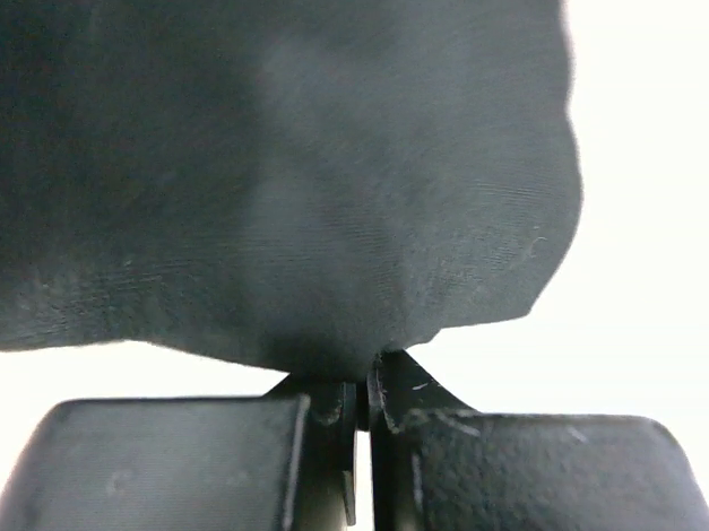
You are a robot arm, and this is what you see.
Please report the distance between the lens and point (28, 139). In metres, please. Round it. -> roughly 0.14 m
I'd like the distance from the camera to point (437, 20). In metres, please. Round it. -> roughly 0.17 m
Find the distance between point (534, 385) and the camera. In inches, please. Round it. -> roughly 7 in
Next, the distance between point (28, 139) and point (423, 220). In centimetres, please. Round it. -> roughly 13 cm
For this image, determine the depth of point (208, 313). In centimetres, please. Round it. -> roughly 13 cm
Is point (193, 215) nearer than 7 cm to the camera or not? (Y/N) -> N
